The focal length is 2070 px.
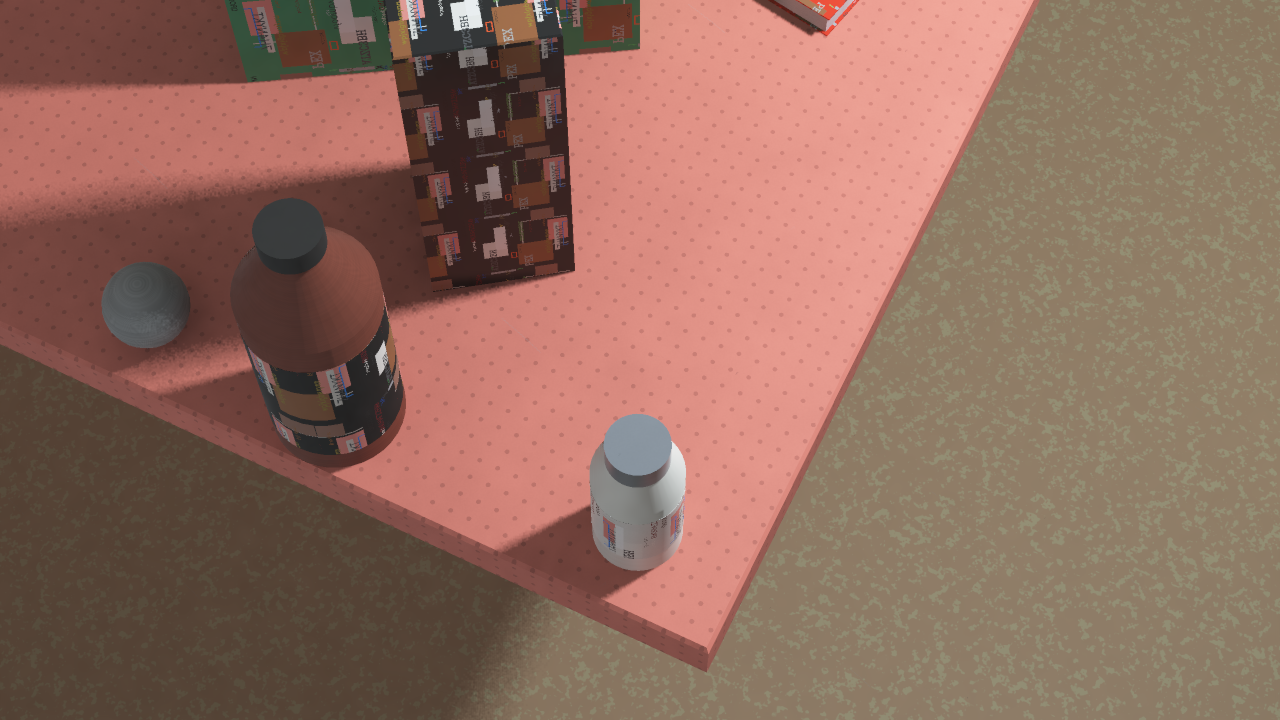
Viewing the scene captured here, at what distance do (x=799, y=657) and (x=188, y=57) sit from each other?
0.73m

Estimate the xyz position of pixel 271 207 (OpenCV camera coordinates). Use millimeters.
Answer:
(-156, -65, 875)

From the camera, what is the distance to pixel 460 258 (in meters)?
1.03

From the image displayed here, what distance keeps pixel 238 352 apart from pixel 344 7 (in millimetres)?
186

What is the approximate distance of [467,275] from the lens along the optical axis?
1042mm

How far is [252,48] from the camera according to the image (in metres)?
1.08

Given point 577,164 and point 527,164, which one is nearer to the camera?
point 527,164

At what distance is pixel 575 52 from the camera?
111.7 centimetres

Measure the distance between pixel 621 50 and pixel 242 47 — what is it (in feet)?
0.66

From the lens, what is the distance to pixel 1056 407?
171.1 cm

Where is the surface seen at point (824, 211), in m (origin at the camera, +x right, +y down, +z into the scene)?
(0.096, -0.077, 1.074)

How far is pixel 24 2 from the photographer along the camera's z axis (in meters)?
1.14

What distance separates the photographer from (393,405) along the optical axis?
99.1 centimetres

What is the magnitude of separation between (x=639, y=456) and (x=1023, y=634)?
794 mm

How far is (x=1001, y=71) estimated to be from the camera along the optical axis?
1.13 m

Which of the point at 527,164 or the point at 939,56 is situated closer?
the point at 527,164

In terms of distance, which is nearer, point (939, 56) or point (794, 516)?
point (939, 56)
